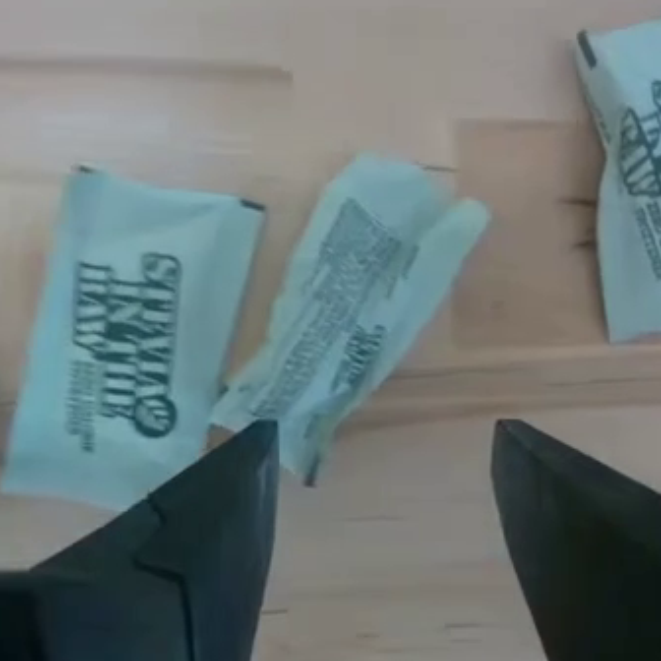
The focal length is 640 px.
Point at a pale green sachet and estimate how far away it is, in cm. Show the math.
Pixel: (388, 240)
Edges: (285, 276), (406, 350)
Size in the image = sqrt((406 - 285)**2 + (350 - 276)**2) = 142 px
Physical size ~ 2.7 cm
Depth = focal length * physical size / size in the image = 640 * 2.7 / 142 = 12.2 cm
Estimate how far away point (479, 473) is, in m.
0.131
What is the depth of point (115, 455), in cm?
12.2
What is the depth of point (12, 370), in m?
0.118
